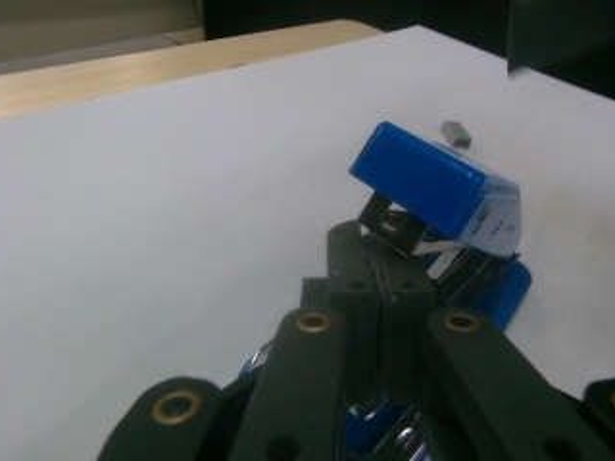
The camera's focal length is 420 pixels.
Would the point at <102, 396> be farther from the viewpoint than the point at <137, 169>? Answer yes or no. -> no
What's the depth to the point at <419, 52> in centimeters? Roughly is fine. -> 42 cm
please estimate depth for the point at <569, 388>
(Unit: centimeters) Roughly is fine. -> 15 cm
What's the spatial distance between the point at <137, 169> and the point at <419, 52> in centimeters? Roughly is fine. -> 33 cm
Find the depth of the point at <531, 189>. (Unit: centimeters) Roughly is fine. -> 25 cm
